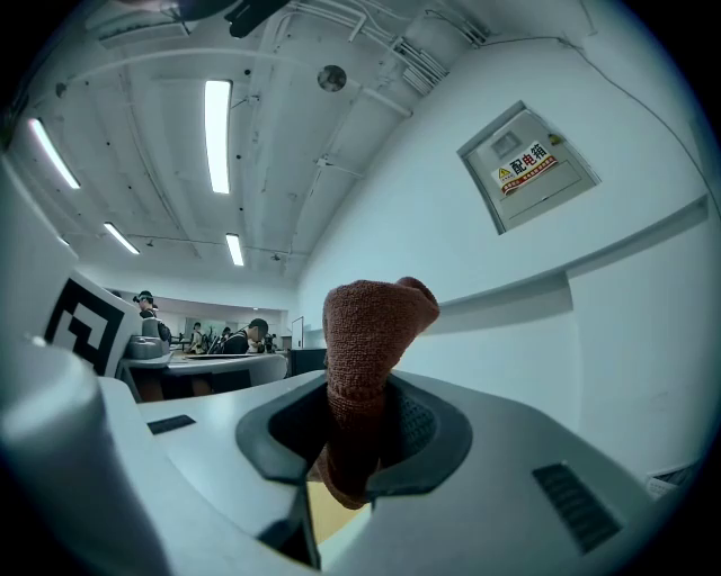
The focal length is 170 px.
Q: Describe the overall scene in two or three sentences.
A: A wide fisheye view shows a gripper holding a brown piece of fabric in a white-walled indoor room. Bright strip lights and exposed pipes run along the ceiling, and a panel with a Chinese warning label is set into the wall on the right. In the background on the left, several people are around tables.
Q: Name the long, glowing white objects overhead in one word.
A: Lights
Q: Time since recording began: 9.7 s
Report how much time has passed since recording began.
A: 9.7 seconds
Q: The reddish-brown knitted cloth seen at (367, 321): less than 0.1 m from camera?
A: Yes.
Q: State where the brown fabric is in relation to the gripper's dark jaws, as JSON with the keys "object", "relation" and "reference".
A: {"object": "brown fabric", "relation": "between", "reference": "dark gripper jaws"}
